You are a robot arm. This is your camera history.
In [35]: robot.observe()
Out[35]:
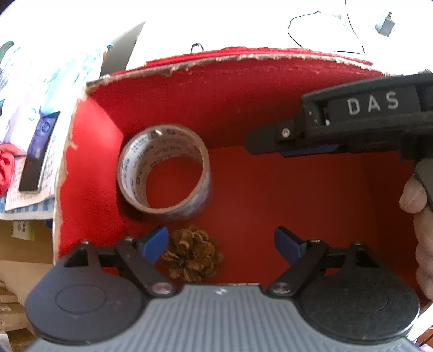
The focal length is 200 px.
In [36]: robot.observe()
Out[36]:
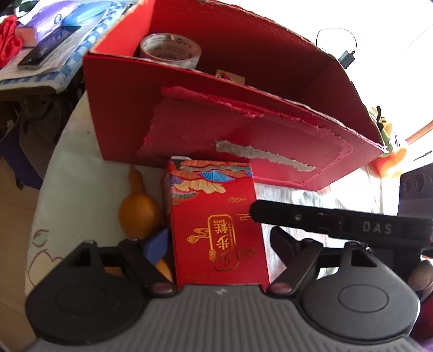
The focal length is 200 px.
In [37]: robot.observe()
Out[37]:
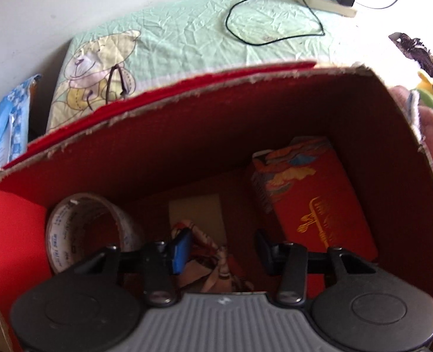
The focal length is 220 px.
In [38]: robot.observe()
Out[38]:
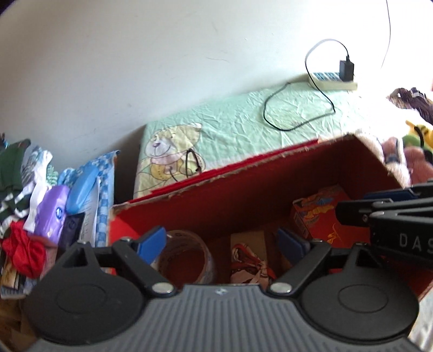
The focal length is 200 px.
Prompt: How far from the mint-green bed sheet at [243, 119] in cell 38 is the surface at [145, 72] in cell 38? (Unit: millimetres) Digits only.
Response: 301

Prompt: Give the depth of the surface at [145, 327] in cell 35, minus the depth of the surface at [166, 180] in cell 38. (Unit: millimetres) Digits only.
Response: -350

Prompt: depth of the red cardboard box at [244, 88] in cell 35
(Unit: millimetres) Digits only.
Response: 152

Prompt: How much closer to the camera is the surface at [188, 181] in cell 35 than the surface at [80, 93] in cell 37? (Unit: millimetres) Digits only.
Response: 43

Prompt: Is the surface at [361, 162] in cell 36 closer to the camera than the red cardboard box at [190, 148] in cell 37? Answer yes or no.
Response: no

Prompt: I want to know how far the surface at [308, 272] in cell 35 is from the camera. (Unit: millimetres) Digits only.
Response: 68

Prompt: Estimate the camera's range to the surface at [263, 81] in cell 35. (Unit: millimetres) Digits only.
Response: 145

